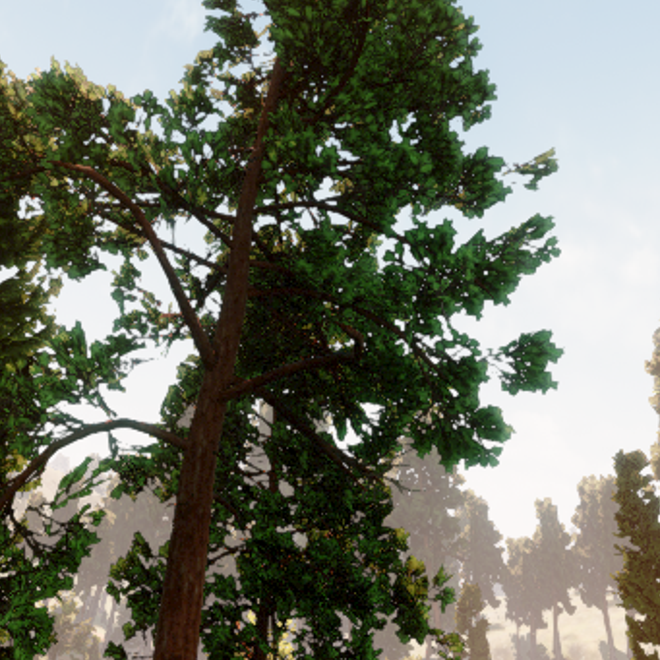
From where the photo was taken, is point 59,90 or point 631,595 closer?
point 59,90

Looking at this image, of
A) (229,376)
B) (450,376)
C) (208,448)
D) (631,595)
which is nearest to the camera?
(208,448)

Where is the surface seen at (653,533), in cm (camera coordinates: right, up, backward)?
(2090, -1273, -4724)

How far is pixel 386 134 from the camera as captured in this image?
18.3 meters

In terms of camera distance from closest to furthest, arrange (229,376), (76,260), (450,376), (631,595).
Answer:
(229,376)
(76,260)
(450,376)
(631,595)

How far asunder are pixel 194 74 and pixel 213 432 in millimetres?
14177

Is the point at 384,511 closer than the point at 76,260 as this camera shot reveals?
No

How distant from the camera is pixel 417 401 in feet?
60.1

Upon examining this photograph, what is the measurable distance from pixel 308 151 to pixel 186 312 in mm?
5172

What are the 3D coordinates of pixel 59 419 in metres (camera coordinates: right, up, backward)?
(-6.24, -1.99, -14.07)

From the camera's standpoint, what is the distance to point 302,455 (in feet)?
69.8

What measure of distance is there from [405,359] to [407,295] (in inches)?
224

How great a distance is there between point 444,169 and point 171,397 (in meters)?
12.6

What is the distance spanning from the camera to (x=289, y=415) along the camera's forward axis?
643 inches

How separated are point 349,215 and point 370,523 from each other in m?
10.7

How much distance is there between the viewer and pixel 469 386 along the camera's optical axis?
54.4ft

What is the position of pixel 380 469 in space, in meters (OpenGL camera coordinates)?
(1.52, -4.38, -21.99)

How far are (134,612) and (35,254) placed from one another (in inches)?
452

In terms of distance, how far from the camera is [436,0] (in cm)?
1541

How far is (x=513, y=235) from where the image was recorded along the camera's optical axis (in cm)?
1648

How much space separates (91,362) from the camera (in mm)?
12950

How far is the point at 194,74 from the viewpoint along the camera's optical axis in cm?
2147

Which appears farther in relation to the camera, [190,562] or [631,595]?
[631,595]
